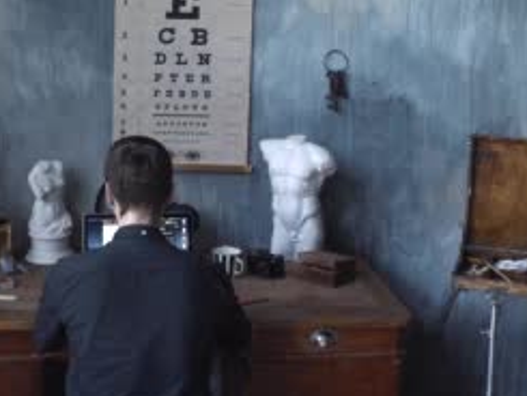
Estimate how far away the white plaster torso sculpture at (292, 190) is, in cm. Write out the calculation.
Edge pixels: (294, 134), (307, 252)
Physical span ≈ 34.6 cm
Span in pixels = √((307 - 294)² + (252 - 134)²) = 119 px
Focal length ≈ 950 px
Distance from the camera = focal length × physical span / span in pixels = 950 × 34.6 / 119 = 276.2 cm
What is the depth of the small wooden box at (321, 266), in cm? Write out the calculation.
Edge pixels: (288, 262), (355, 276)
Physical span ≈ 19.1 cm
Span in pixels = √((355 - 288)² + (276 - 262)²) = 68 px
Distance from the camera = focal length × physical span / span in pixels = 950 × 19.1 / 68 = 266.8 cm
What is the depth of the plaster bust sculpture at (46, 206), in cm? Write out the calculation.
Edge pixels: (51, 159), (49, 265)
Physical span ≈ 30.7 cm
Span in pixels = √((51 - 49)² + (265 - 159)²) = 106 px
Distance from the camera = focal length × physical span / span in pixels = 950 × 30.7 / 106 = 275.1 cm
